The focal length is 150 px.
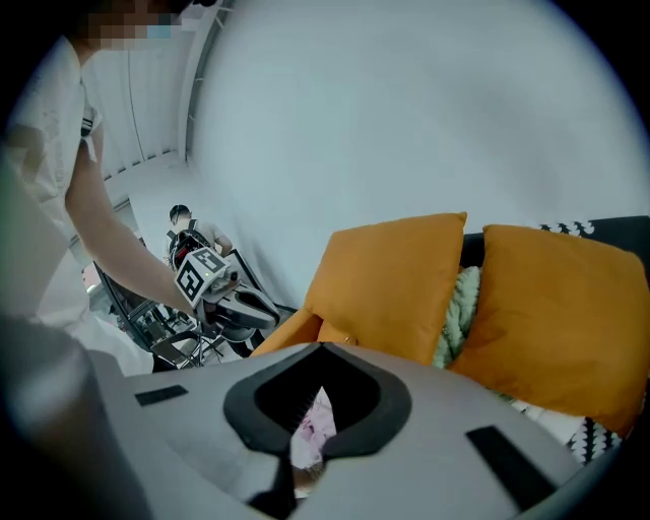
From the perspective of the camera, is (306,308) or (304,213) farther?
(304,213)

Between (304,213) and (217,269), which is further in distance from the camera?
(304,213)

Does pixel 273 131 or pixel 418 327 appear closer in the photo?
pixel 418 327

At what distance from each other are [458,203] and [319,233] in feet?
2.03

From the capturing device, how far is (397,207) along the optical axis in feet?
1.66

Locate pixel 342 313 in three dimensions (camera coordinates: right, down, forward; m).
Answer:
(0.049, 0.139, 0.409)

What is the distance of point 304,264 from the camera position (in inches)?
39.56

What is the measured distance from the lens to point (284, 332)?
23.60 inches

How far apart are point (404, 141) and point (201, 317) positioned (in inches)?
26.98

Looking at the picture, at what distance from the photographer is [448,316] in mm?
256

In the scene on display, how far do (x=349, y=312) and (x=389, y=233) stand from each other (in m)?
0.23

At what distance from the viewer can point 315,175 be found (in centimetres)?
65.4

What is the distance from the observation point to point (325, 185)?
652mm

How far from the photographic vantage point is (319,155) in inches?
23.21

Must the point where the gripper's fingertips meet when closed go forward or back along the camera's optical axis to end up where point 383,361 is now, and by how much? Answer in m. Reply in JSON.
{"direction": "back", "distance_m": 0.031}

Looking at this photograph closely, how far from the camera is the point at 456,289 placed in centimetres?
26.2

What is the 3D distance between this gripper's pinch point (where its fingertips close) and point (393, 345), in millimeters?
236

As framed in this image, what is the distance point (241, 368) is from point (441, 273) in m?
0.33

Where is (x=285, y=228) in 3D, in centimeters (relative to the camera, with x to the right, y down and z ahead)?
(-24.8, -22.2, 94.6)

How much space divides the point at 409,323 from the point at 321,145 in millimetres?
702

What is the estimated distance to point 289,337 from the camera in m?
0.59

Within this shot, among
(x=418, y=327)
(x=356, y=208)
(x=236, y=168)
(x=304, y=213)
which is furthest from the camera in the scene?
(x=236, y=168)

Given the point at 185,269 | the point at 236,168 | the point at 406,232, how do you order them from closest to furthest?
the point at 185,269 → the point at 406,232 → the point at 236,168

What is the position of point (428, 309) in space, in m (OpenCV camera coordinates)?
(0.188, 0.085, 0.244)

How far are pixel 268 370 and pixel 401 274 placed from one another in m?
0.30

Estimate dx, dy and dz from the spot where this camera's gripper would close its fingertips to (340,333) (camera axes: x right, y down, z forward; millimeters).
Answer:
(59, 182, 376)

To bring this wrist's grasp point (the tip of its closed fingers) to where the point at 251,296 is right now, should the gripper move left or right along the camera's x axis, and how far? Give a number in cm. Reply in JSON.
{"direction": "left", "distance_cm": 13.6}
